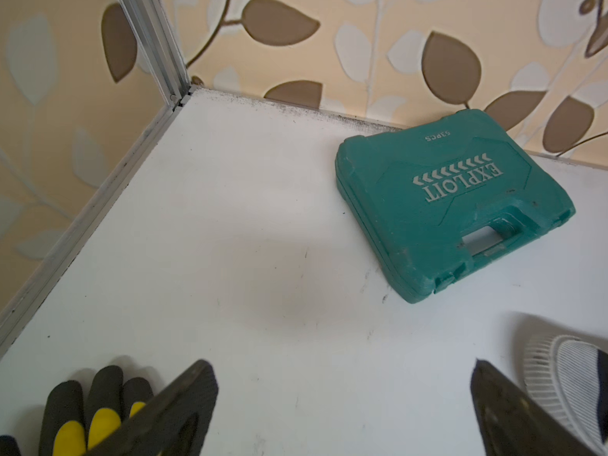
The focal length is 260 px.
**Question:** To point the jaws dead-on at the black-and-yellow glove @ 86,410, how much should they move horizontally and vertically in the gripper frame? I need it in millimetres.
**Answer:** left: 186, down: 107

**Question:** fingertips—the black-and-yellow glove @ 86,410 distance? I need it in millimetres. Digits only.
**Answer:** 220

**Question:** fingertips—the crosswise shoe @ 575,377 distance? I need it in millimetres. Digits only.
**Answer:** 241

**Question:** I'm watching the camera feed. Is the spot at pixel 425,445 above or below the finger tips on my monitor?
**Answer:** below

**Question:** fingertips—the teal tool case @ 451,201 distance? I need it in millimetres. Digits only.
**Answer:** 232

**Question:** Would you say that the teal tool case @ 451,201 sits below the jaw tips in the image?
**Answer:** no

